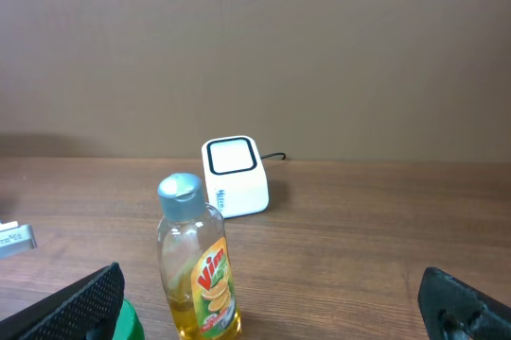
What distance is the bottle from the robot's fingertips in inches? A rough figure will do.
6in.
